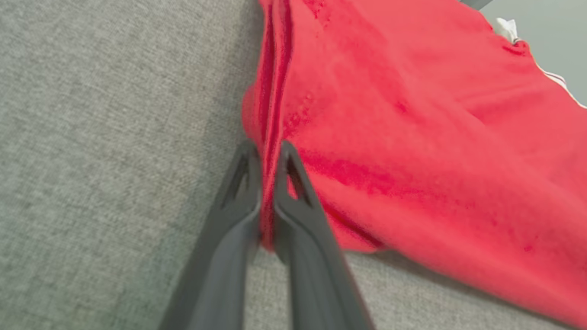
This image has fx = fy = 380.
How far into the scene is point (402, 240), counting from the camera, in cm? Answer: 13.8 centimeters.
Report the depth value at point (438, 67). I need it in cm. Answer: 19.9 centimeters.
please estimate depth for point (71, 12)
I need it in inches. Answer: 4.1 inches.
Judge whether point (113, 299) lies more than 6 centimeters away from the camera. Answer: Yes.
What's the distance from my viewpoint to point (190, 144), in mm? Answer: 111 millimeters.
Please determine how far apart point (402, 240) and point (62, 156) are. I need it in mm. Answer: 112 millimeters.
